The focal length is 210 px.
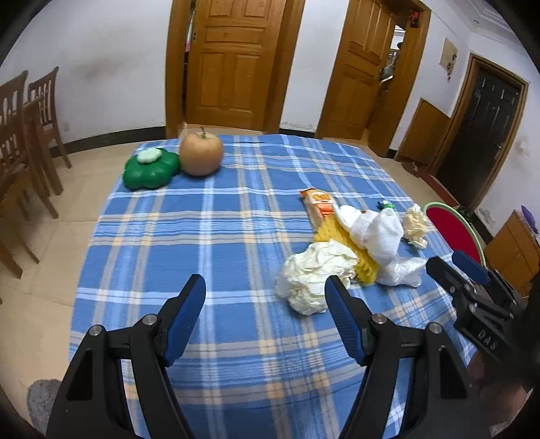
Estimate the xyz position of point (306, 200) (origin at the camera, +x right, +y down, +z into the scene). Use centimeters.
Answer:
(5.1, -2.9, 26.7)

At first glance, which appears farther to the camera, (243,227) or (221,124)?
(221,124)

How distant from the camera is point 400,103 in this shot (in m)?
1.59

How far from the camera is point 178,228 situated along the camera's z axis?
21.4cm

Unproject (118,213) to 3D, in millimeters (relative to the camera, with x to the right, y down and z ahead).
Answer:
(-187, -11, 212)

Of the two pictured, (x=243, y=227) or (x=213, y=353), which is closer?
(x=213, y=353)

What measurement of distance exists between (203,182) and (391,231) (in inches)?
9.47

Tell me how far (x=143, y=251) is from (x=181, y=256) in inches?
1.72

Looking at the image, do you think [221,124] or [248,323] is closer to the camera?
[248,323]

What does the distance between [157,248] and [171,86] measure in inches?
64.80

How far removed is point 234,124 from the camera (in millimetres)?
1815

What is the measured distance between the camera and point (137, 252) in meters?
0.18

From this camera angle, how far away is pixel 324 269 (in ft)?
0.50

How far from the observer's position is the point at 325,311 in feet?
0.57

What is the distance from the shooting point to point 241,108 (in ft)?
5.59

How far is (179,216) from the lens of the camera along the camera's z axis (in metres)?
0.23

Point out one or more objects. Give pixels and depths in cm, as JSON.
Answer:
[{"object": "orange snack wrapper", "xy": [319, 202], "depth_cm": 25.2}, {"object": "crumpled cream paper ball", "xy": [314, 277], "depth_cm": 14.9}, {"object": "brown apple", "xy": [201, 153], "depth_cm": 25.8}, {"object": "white cloth", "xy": [374, 233], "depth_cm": 16.7}, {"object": "blue checked tablecloth", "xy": [219, 236], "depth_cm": 21.6}, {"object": "green clover-shaped box", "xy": [150, 169], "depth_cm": 24.6}]

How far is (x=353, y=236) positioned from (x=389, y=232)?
1.42 inches
